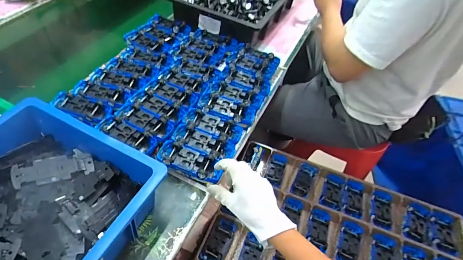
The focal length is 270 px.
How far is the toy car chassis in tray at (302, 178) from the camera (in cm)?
86.6
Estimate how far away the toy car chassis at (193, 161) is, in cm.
54.8
